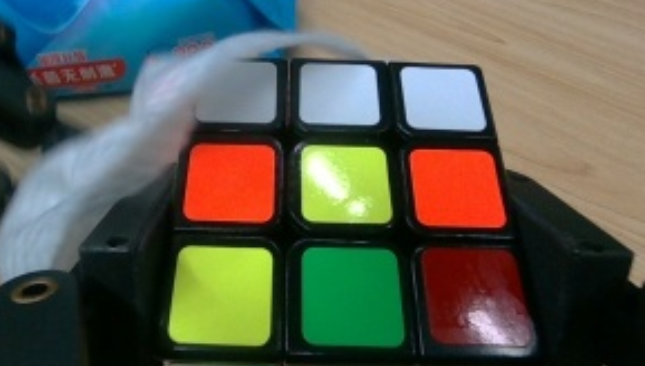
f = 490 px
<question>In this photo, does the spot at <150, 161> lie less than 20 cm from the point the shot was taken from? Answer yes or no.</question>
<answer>yes</answer>
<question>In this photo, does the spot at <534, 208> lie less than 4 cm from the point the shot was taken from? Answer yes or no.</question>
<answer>no</answer>
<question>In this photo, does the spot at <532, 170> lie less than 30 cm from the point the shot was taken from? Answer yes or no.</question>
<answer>yes</answer>
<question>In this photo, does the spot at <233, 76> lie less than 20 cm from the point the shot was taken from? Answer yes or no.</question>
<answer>yes</answer>
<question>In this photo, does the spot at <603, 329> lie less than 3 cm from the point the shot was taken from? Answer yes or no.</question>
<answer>no</answer>
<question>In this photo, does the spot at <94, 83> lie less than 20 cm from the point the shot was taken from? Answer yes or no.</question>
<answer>no</answer>
